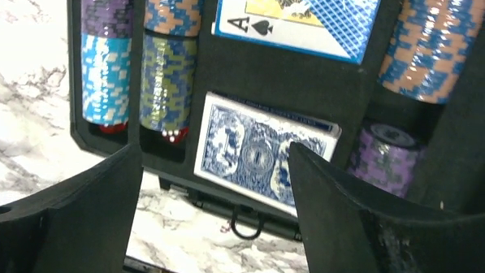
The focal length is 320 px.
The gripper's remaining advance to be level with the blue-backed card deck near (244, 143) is 4 cm.
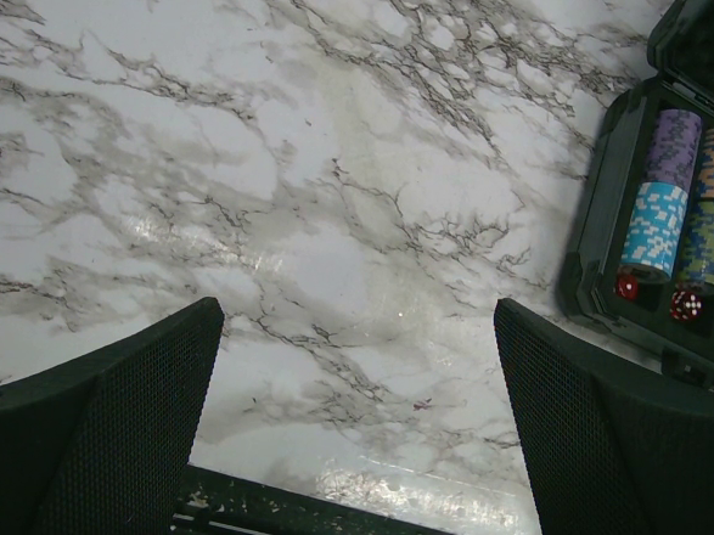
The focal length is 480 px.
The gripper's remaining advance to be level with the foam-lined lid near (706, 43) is 30 cm.
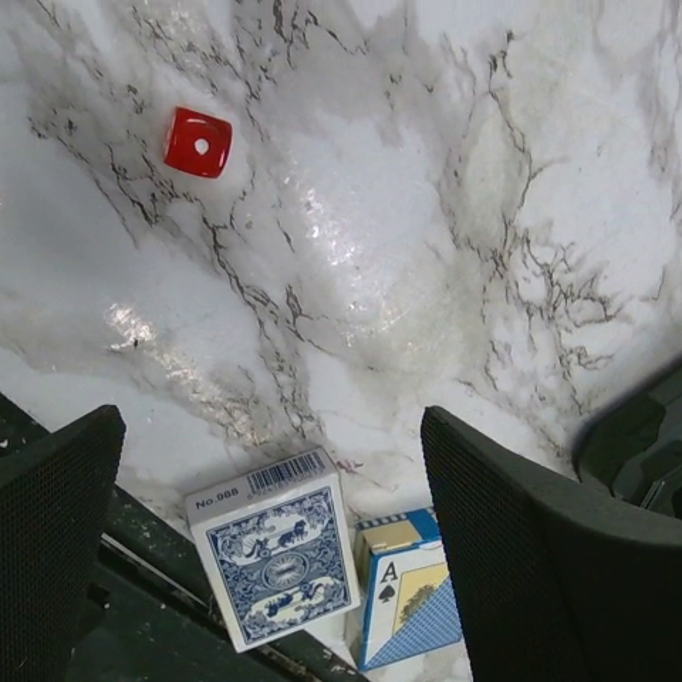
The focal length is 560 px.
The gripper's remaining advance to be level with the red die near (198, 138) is 7 cm.
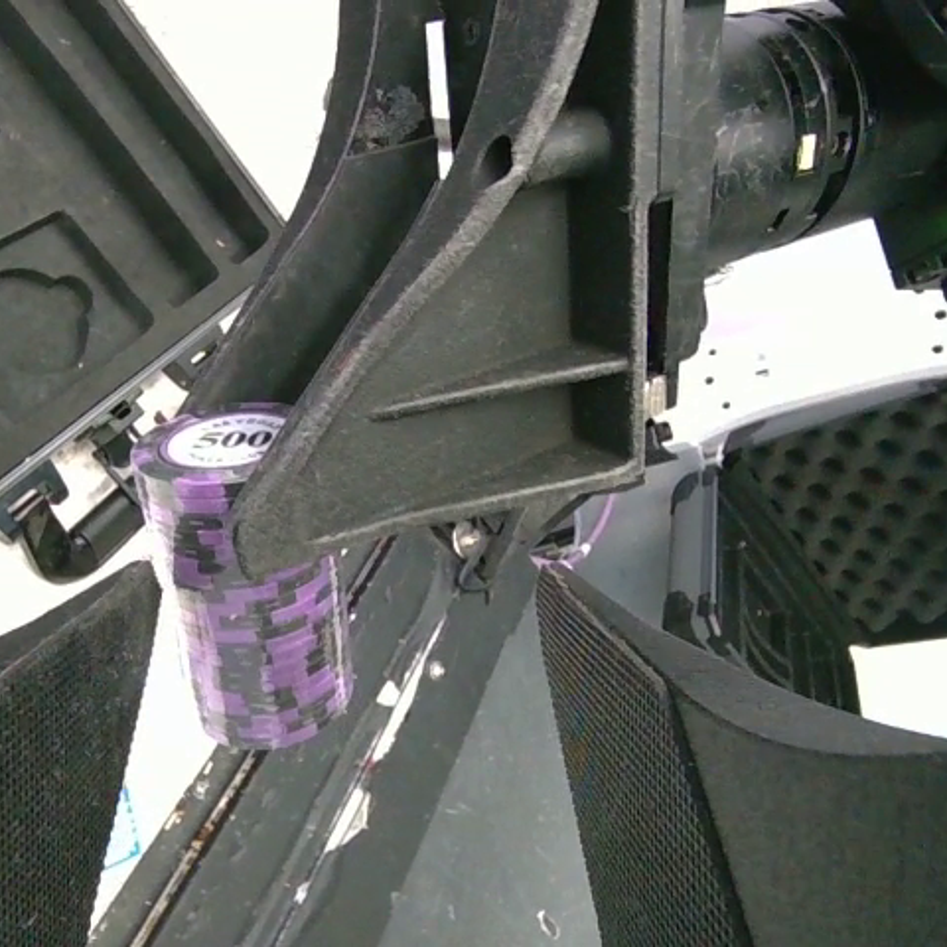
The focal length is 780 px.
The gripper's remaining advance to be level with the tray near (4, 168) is 25 cm.
